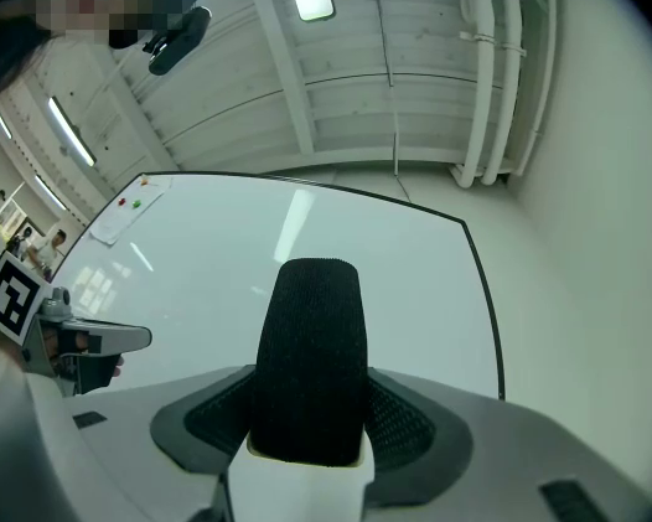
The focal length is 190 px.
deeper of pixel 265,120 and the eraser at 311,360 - Pixel 265,120.
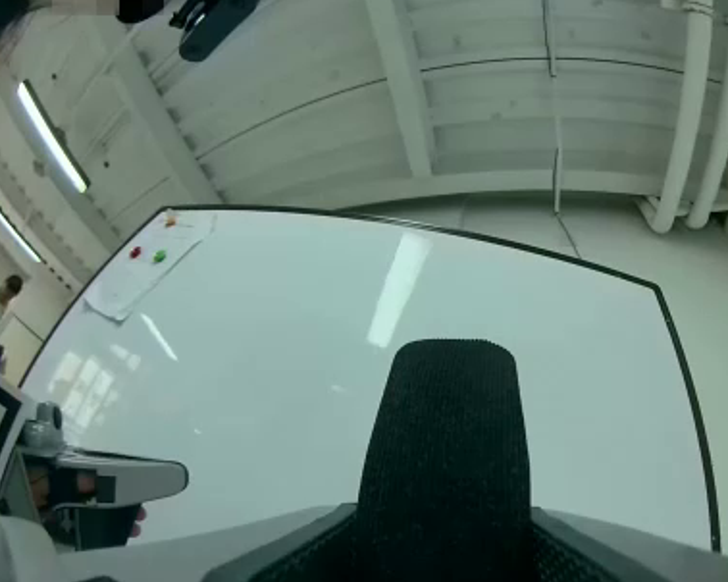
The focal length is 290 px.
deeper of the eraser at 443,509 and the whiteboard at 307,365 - The whiteboard.
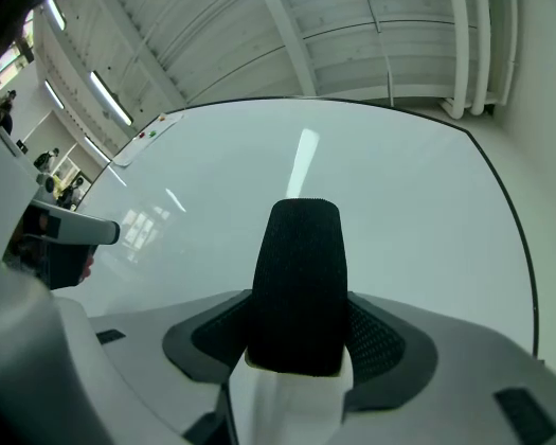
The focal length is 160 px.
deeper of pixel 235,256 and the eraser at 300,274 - Pixel 235,256.
